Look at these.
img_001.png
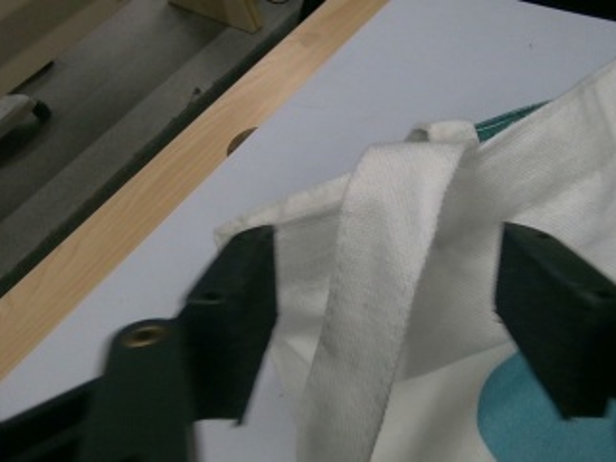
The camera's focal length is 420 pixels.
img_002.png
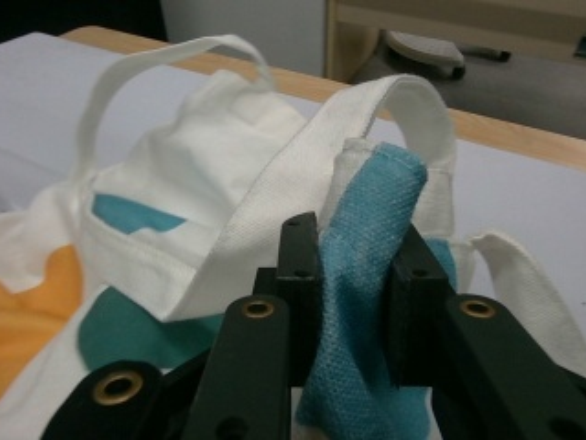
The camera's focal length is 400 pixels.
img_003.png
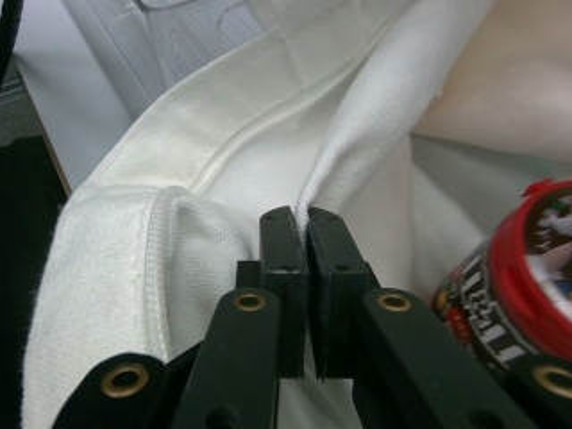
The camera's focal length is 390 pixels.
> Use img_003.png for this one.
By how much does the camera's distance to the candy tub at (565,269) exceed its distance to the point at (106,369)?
0.06 metres.
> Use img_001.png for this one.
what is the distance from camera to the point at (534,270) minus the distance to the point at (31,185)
-1.34 metres.
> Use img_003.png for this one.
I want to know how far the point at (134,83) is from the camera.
0.26 metres.
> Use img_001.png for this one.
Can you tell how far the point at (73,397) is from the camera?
0.06 metres.
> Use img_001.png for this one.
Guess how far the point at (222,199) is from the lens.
0.35 metres.
